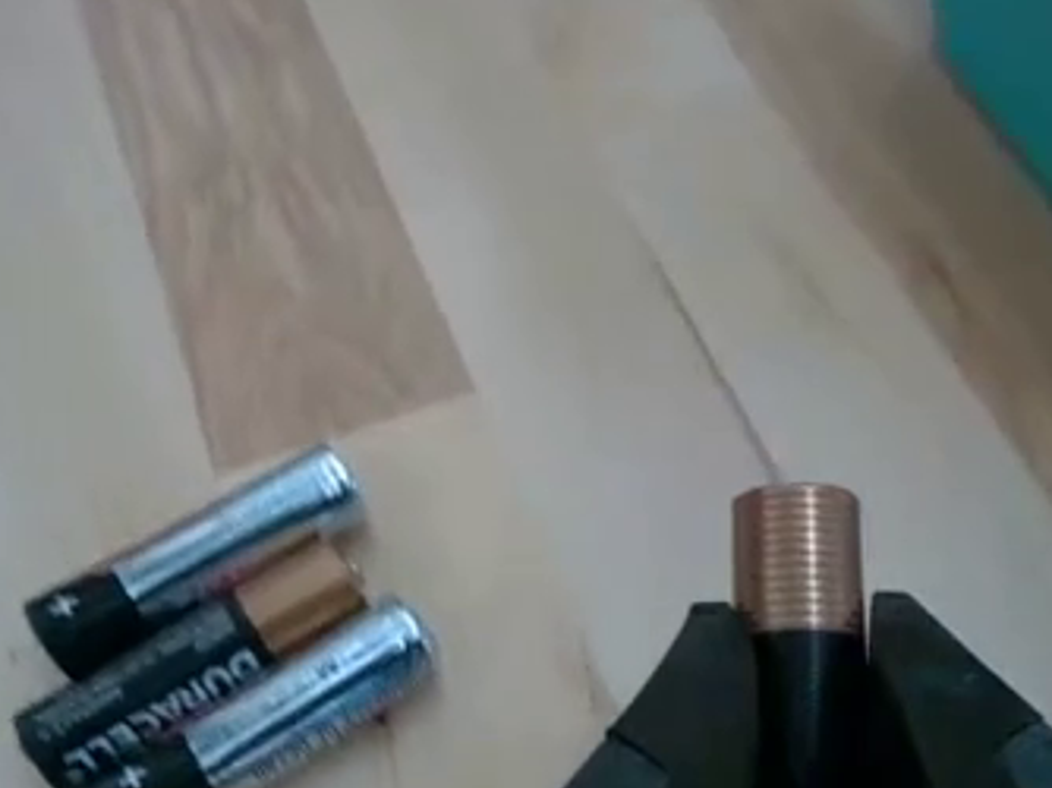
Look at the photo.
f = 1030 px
Would shifting the silver-and-black AA battery at x=366, y=666 to the left, in the camera's view, reduce its clearance from the black-and-copper battery at x=798, y=597?
A: no
B: yes
Answer: A
Suppose two grippers wait at opposite side edges of the image. Which one, right or left, has the shorter reach to the black-and-copper battery at x=798, y=597?
A: left
B: right
Answer: B
If the arm must approach the silver-and-black AA battery at x=366, y=666 from the side without crossing over the Duracell battery at x=203, y=660 in the image, should it come from the left or right?
A: right
B: left
Answer: A
Which side edge of the image, left or right, would the Duracell battery at x=203, y=660 reach if pushed sideways along the longest route out?
A: left
B: right
Answer: B
